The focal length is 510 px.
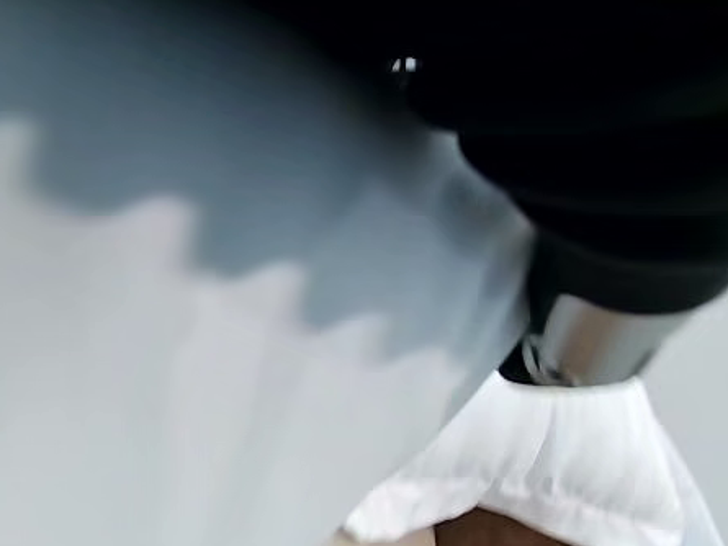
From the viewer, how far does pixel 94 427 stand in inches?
3.50

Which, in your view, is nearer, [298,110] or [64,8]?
[64,8]

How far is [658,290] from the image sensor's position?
0.097 metres

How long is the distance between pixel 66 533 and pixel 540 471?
1.515 ft

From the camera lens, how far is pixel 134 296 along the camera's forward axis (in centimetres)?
9.1

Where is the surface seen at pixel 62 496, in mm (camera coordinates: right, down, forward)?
(-54, 40, 86)

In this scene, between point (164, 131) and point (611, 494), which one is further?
point (611, 494)

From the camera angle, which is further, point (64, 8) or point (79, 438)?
point (79, 438)

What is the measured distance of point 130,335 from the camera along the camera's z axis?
0.091 meters

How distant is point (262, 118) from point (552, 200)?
48mm

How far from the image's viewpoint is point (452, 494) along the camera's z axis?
0.445 meters

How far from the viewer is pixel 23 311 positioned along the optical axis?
0.082m

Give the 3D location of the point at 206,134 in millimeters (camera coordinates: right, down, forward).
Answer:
(-26, -23, 86)

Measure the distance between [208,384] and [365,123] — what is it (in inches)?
2.38

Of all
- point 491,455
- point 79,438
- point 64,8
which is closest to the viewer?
point 64,8

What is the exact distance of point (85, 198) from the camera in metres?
0.084

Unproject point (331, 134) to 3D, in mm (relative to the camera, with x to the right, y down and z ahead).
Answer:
(-6, -26, 101)

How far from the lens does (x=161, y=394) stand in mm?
96

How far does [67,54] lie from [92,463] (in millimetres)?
68

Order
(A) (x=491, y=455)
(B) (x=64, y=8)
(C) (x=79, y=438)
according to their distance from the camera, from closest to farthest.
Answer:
(B) (x=64, y=8)
(C) (x=79, y=438)
(A) (x=491, y=455)

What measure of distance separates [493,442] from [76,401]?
0.414m

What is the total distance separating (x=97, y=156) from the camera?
0.078 meters

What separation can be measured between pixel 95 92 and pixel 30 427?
56 millimetres
